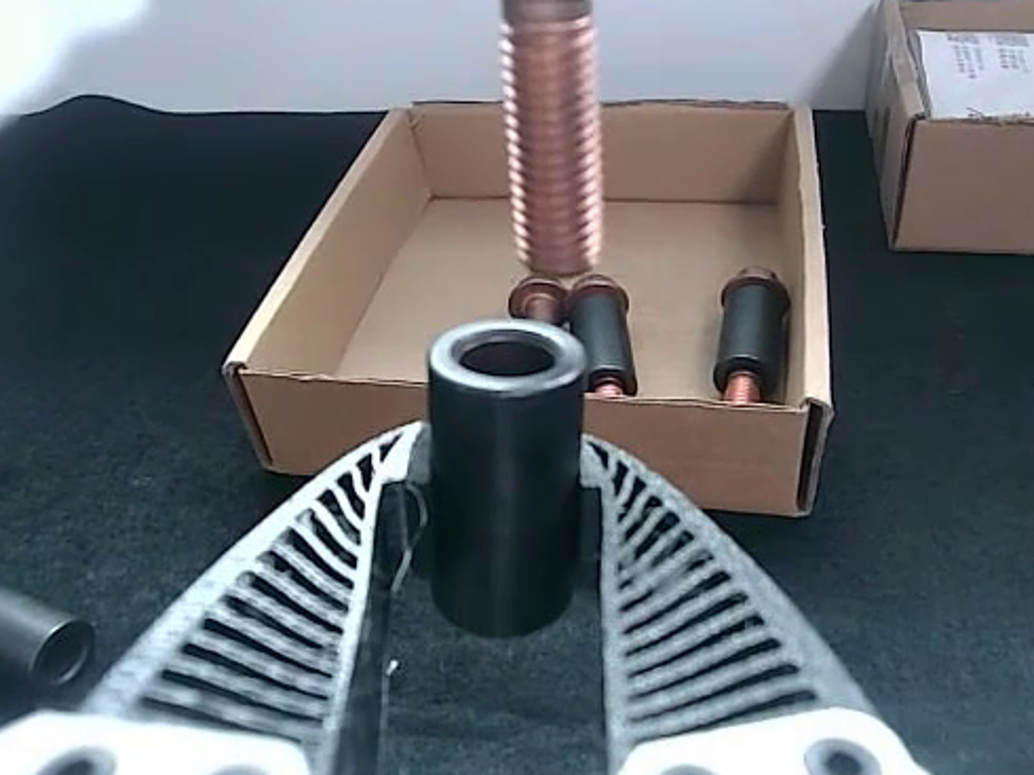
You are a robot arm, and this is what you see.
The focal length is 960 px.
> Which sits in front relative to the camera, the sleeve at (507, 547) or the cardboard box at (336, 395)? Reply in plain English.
Between the cardboard box at (336, 395) and the sleeve at (507, 547), the nearer to the camera turns out to be the sleeve.
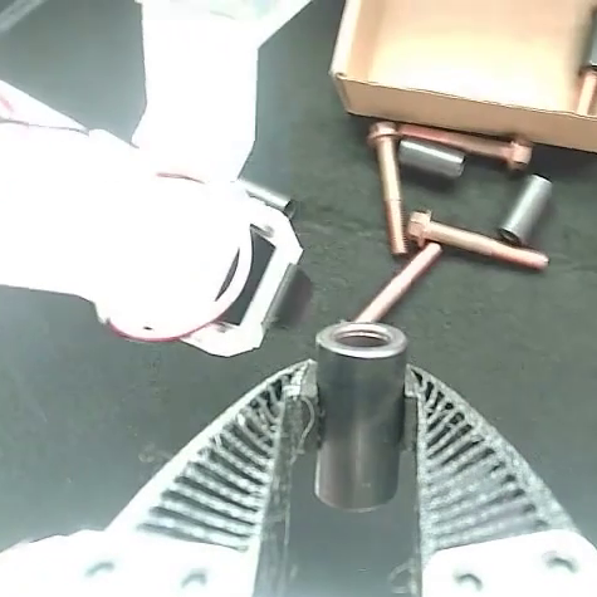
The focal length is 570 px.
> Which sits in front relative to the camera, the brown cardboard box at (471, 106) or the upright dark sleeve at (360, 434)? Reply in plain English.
Between the upright dark sleeve at (360, 434) and the brown cardboard box at (471, 106), the nearer to the camera turns out to be the upright dark sleeve.
